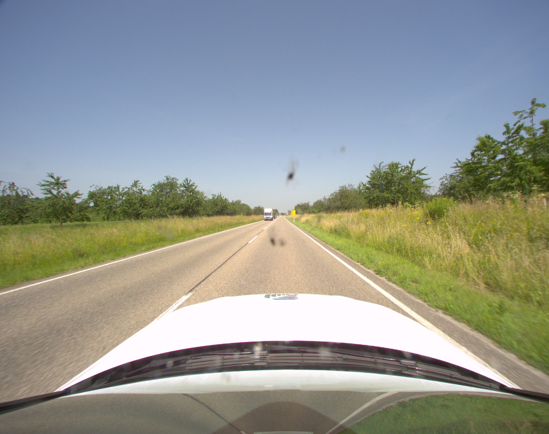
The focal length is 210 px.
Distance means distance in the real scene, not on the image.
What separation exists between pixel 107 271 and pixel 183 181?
1399 inches

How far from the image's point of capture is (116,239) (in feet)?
36.8

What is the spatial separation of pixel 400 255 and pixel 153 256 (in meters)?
9.58

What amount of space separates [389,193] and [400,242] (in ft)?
75.4

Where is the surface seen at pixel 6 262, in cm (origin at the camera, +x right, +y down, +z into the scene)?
(-865, 146, 652)

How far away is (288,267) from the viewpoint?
615cm

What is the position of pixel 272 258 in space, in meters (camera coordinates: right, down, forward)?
(-0.22, 1.52, 7.39)

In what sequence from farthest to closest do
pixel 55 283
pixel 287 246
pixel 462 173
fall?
pixel 462 173 → pixel 287 246 → pixel 55 283

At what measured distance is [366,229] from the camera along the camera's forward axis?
34.0ft

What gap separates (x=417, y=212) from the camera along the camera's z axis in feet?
30.9

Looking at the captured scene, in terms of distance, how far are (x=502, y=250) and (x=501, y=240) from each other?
23 cm

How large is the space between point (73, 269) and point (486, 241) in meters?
12.0

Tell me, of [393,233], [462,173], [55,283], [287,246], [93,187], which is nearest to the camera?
[55,283]

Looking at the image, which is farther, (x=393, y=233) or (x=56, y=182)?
(x=56, y=182)

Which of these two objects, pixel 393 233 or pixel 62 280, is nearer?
pixel 62 280

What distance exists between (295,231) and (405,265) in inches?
557

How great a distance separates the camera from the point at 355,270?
564 centimetres

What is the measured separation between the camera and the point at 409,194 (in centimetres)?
2521

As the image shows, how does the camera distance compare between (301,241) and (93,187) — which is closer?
(301,241)

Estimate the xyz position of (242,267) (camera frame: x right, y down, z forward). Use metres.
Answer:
(-1.08, 1.53, 6.19)

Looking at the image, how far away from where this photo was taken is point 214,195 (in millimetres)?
63608

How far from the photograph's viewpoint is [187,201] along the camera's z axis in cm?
3865

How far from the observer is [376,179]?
88.9ft
